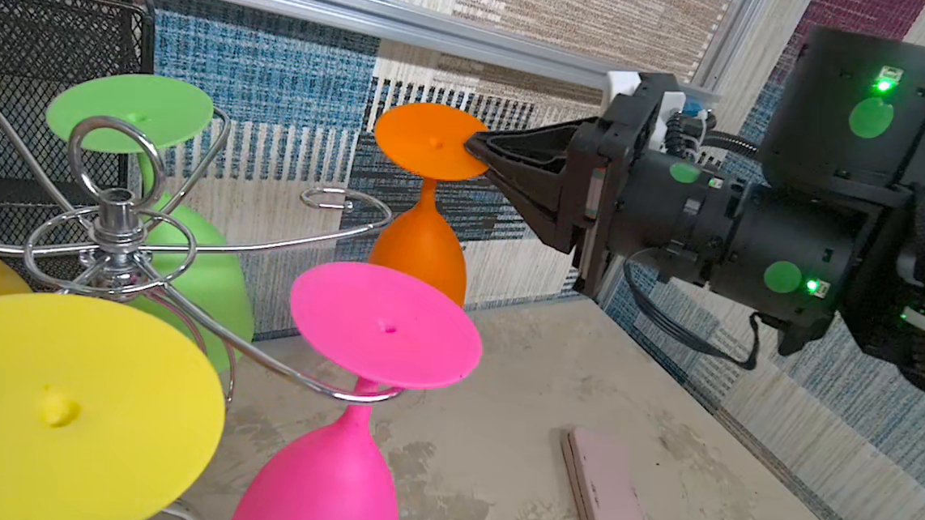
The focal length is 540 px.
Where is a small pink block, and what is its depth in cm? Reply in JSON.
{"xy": [608, 506], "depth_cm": 58.6}
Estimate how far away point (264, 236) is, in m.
0.605
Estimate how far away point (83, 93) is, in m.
0.273
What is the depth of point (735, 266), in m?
0.264
